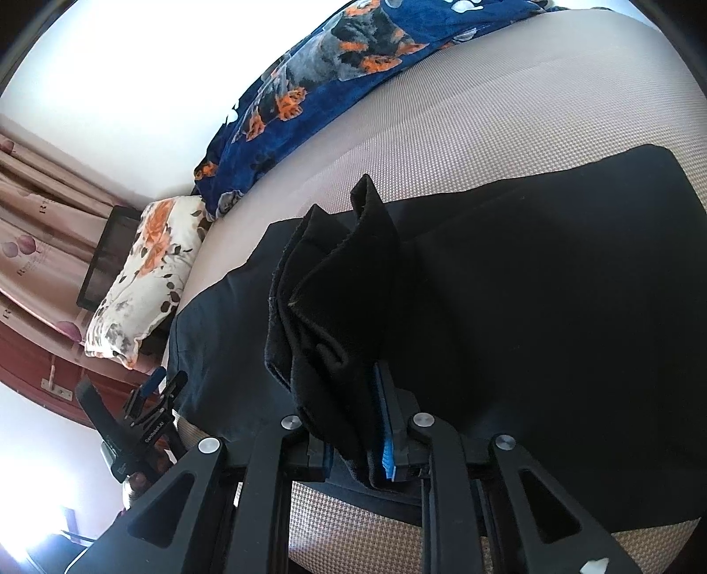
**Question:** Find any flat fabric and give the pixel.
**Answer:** (x=553, y=287)

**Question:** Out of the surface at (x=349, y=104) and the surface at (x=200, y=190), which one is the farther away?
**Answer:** The surface at (x=200, y=190)

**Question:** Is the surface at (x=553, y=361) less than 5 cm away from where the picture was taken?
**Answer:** No

